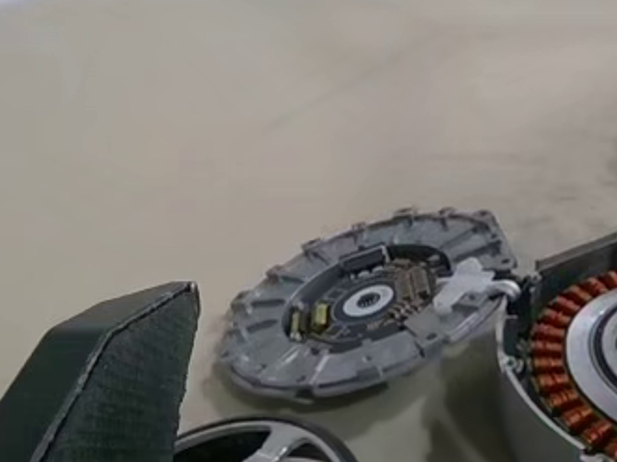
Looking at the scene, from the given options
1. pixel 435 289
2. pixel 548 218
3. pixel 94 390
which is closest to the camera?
pixel 94 390

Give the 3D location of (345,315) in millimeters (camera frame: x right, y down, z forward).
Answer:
(11, 25, 212)

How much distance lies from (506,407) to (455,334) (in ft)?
0.067

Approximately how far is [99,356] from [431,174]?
0.235 m

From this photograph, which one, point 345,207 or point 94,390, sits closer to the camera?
point 94,390

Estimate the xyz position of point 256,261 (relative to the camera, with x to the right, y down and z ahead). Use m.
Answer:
(-0.018, 0.011, 0.263)

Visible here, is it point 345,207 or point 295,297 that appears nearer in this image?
point 295,297

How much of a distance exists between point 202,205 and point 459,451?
0.160 m

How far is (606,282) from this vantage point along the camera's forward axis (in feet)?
0.620

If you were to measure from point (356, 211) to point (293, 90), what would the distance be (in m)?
0.130

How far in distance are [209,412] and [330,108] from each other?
197 mm

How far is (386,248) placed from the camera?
0.233 m

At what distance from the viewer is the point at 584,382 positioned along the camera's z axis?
0.524ft

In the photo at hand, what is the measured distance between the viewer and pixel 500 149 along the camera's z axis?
0.997ft

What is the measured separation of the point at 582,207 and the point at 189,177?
0.164 meters

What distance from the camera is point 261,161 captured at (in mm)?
327

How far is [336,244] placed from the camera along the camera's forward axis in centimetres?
24.5

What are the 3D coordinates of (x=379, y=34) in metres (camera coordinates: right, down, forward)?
(0.044, -0.121, 0.449)

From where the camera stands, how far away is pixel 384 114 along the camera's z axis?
35.0 cm

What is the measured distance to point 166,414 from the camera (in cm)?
9.1

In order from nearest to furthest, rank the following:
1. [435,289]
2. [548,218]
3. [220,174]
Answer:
[435,289], [548,218], [220,174]

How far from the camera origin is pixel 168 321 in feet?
0.306
